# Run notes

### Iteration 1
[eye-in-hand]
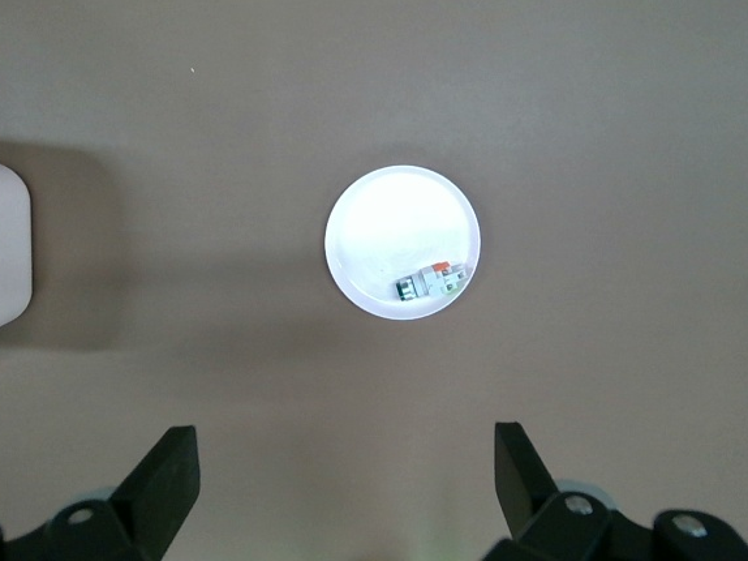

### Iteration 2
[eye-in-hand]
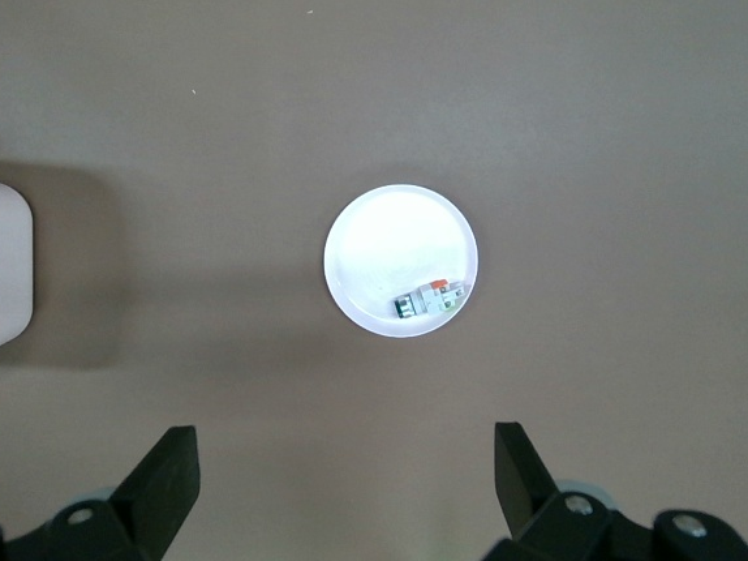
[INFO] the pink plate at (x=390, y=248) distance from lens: 617 mm
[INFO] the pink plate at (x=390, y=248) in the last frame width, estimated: 186 mm
